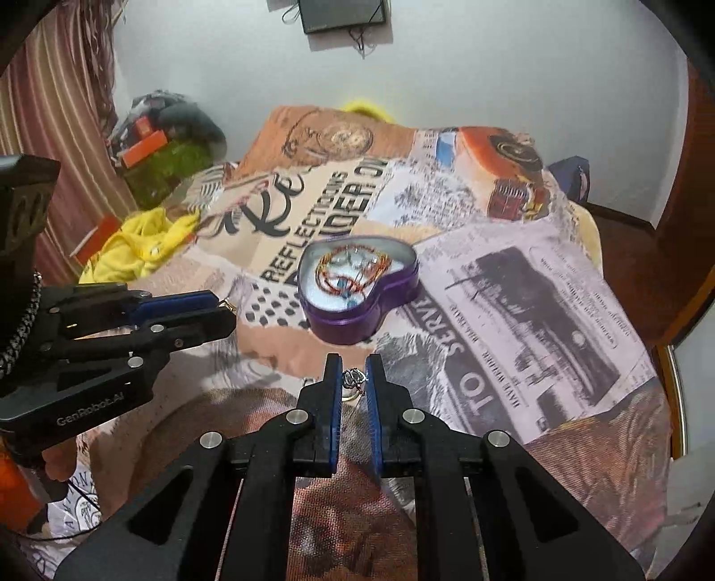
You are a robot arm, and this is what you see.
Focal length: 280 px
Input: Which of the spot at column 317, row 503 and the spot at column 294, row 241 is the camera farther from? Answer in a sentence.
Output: Of the spot at column 317, row 503 and the spot at column 294, row 241, the more remote from the camera is the spot at column 294, row 241.
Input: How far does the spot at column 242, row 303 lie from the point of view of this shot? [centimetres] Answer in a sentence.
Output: The spot at column 242, row 303 sits 23.9 centimeters from the camera.
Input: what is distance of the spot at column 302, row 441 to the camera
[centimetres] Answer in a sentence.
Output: In camera coordinates, the spot at column 302, row 441 has a depth of 7.2 centimeters.
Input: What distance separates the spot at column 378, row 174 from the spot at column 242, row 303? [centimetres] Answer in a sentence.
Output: The estimated distance from the spot at column 242, row 303 to the spot at column 378, row 174 is 26.2 centimeters.
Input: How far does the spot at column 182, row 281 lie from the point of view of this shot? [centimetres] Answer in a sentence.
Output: The distance from the camera to the spot at column 182, row 281 is 23.7 centimeters.
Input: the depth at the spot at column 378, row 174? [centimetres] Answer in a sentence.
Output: From where the picture was taken, the spot at column 378, row 174 is about 36.7 centimeters away.
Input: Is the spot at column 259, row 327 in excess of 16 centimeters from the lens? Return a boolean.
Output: True
